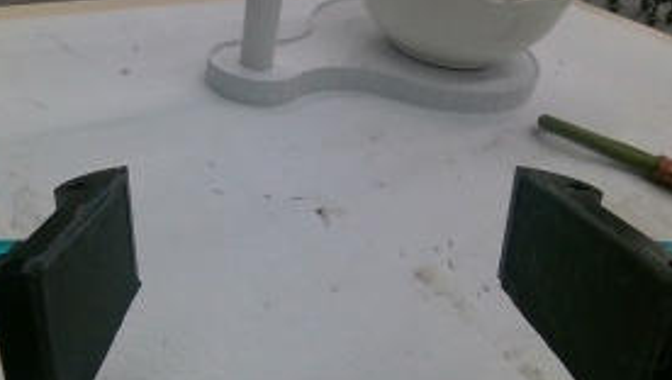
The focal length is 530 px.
Query: please estimate depth for the point at (x=644, y=369)
Reply in plain English.
Result: Estimated at 0.08 metres.
Query: Which is at less depth: the point at (x=303, y=147) or the point at (x=653, y=337)? Reply in plain English.
Result: Looks like the point at (x=653, y=337).
Query: Identify whichever of the point at (x=227, y=325) and the point at (x=15, y=366) lies farther from the camera. Reply in plain English.
Result: The farther one is the point at (x=227, y=325).
Query: How much distance separates the camera from the point at (x=191, y=208)? Reply in plain English.
Result: I'd say 0.22 metres.
Query: Looking at this photo, what's the depth of the point at (x=144, y=196)? Reply in plain English.
Result: Close to 0.22 metres.
